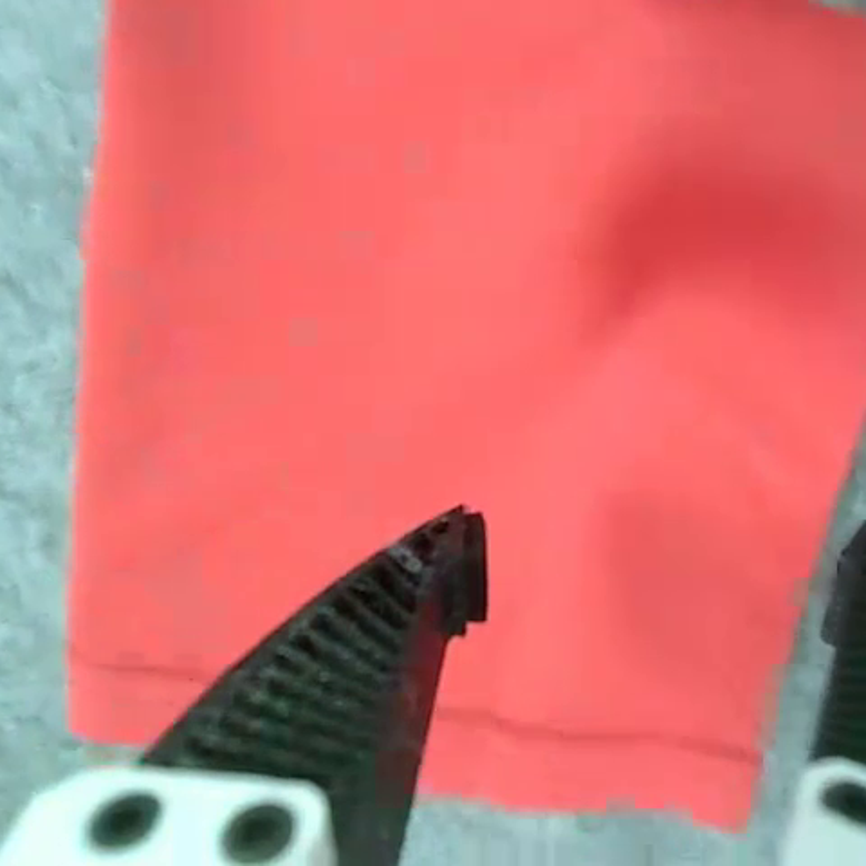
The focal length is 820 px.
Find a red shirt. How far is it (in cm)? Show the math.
Position in the image: (495, 325)
Opposite edges: (84, 348), (862, 423)
Size in the image = sqrt((862 - 84)^2 + (423 - 348)^2) = 782 px
Physical size: about 17.1 cm
Depth = focal length * physical size / size in the image = 820 * 17.1 / 782 = 17.9 cm
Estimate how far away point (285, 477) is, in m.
0.19
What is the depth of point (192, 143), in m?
0.17
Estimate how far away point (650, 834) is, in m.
0.23
